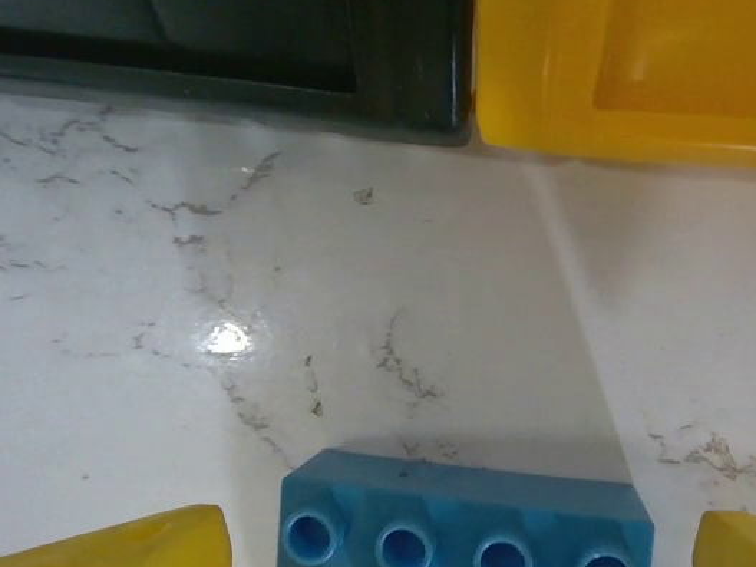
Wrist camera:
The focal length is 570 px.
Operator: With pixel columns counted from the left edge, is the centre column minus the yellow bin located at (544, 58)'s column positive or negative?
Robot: Negative
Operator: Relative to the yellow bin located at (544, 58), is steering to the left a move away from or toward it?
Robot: Away from
